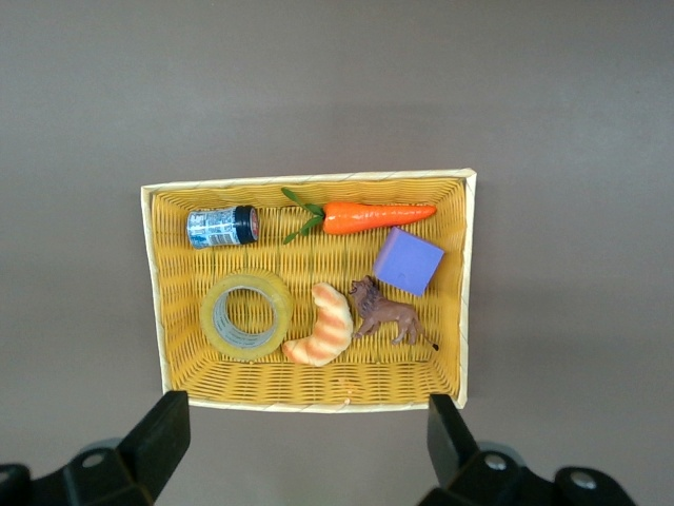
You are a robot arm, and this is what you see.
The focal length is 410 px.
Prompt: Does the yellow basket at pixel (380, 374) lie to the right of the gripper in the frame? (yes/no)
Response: Yes

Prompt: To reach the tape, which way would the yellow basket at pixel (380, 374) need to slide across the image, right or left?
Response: Left

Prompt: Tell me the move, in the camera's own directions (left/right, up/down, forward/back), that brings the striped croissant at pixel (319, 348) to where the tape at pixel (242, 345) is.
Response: 99 millimetres left, then 4 millimetres up, then 2 millimetres back

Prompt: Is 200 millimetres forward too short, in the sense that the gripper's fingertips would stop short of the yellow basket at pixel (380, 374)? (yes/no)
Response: Yes

